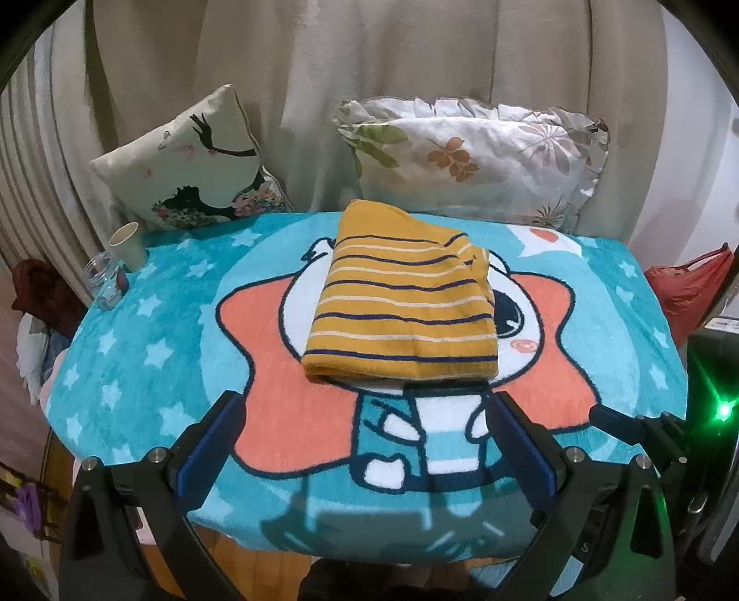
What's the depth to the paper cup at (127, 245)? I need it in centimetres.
about 40.0 cm
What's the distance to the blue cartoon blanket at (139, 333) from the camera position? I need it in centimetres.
about 34.8 cm
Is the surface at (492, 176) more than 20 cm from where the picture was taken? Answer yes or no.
yes
